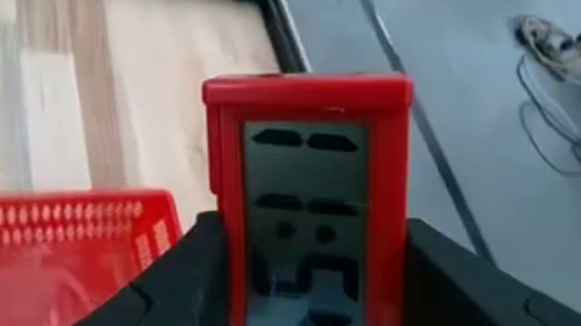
The direct distance between the red-framed little display at x=306, y=237 and the point at x=512, y=133 works out to 2.78 m.
In camera coordinates, the red bin at x=42, y=262 has a depth of 0.38 m.
Looking through the camera, the red-framed little display at x=306, y=237 is about 0.10 m away.
The range from the camera to the point at x=512, y=133 is 2.68 m.
The Euclidean distance from the point at x=485, y=84 to the red bin at x=42, y=262 measures 2.69 m.
The point at x=485, y=84 appears at a camera distance of 2.78 m.
